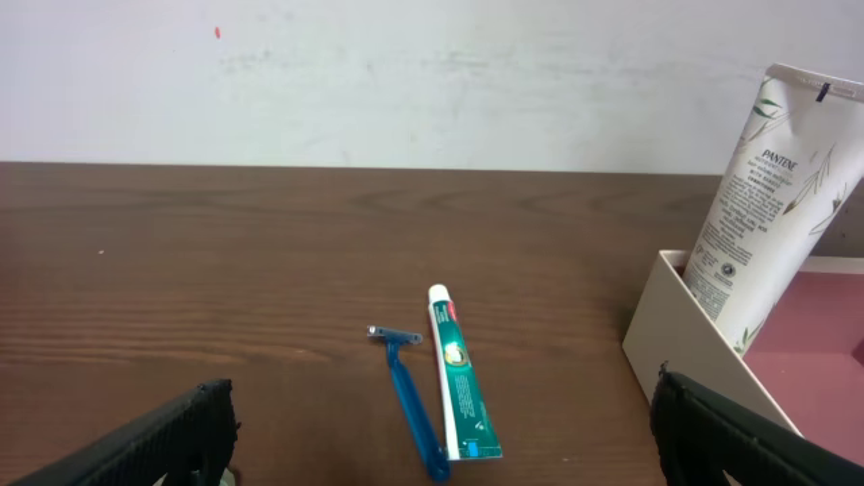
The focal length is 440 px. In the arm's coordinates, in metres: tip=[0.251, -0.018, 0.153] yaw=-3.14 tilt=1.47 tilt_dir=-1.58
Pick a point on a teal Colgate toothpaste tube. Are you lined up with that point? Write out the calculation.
Teal Colgate toothpaste tube: pixel (473, 439)
Where the gripper would land if lowered straight down: below the picture
Error right in the picture ≈ 0.036 m
Error up in the picture ≈ 0.098 m
Picture right, in the arm's axes = (cos(yaw), sin(yaw)) = (cos(-3.14), sin(-3.14)) = (-1.000, -0.002)
Picture up, in the arm's axes = (-sin(yaw), cos(yaw)) = (0.002, -1.000)
Move = error right * picture right + error up * picture up = 0.036 * (-1.000, -0.002) + 0.098 * (0.002, -1.000) = (-0.036, -0.098) m
Goal = tip + move = (0.251, -0.018) + (-0.036, -0.098) = (0.215, -0.116) m
Length of the move = sqrt((-0.036)^2 + (-0.098)^2) = 0.104 m
Lined up (within 0.02 m)? 0.104 >= 0.02, so no
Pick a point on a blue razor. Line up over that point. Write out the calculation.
Blue razor: pixel (397, 338)
Where the gripper would land if lowered straight down: below the picture
Error right in the picture ≈ -0.016 m
Error up in the picture ≈ 0.184 m
Picture right, in the arm's axes = (cos(yaw), sin(yaw)) = (cos(-3.14), sin(-3.14)) = (-1.000, -0.002)
Picture up, in the arm's axes = (-sin(yaw), cos(yaw)) = (0.002, -1.000)
Move = error right * picture right + error up * picture up = -0.016 * (-1.000, -0.002) + 0.184 * (0.002, -1.000) = (0.016, -0.184) m
Goal = tip + move = (0.251, -0.018) + (0.016, -0.184) = (0.267, -0.202) m
Length of the move = sqrt(0.016^2 + (-0.184)^2) = 0.185 m
Lined up before the move (within 0.02 m)? 0.185 >= 0.02, so no
